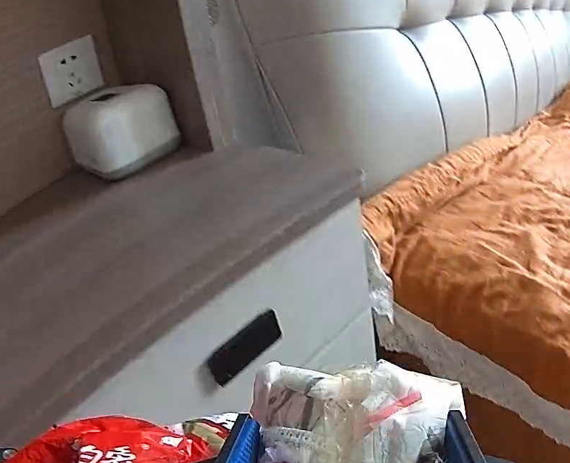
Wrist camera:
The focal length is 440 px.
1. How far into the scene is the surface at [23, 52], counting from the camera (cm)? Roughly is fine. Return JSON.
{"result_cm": 48}
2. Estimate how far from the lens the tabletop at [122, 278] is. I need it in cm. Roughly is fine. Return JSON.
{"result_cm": 31}
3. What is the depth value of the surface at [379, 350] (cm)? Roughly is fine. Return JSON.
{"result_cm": 69}
